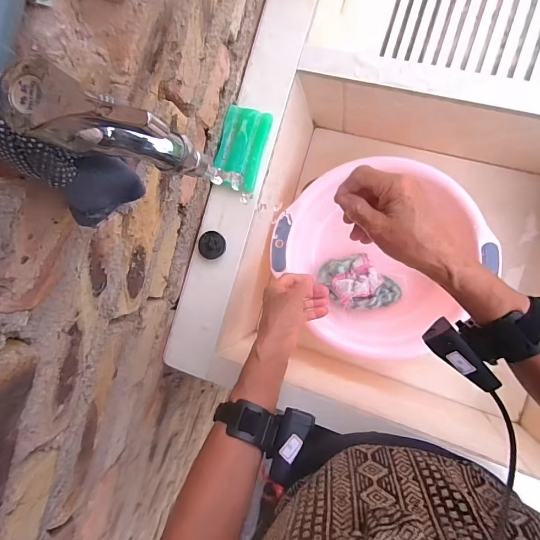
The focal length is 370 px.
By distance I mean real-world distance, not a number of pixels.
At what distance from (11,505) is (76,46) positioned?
35.8 centimetres

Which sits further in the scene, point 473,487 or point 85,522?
point 85,522

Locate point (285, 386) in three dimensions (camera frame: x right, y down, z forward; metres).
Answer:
(0.021, 0.152, 0.481)

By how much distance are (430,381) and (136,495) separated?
1.647 ft

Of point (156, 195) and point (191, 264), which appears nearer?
point (156, 195)

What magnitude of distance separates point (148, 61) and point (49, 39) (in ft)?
0.318

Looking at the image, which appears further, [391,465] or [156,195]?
[156,195]

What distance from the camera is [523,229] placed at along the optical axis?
604 mm

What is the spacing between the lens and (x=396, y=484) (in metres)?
0.316

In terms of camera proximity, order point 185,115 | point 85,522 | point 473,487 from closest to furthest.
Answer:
1. point 473,487
2. point 185,115
3. point 85,522

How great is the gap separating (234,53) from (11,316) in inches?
15.36

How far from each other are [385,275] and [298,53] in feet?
1.191

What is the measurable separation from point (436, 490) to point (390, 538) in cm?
10.1

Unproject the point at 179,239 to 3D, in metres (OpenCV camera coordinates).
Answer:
(-0.116, -0.039, 0.469)

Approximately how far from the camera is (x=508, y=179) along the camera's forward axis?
610 millimetres

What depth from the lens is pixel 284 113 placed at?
0.486 m

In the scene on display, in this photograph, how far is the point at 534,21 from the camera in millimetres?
471

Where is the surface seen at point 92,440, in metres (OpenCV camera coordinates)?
(-0.194, 0.186, 0.406)

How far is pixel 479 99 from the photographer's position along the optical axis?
438mm

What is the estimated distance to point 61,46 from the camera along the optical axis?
0.733ft

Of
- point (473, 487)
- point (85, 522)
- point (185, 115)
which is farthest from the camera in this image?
point (85, 522)

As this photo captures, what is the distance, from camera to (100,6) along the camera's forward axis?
0.267m

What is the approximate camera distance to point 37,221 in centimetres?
24.3
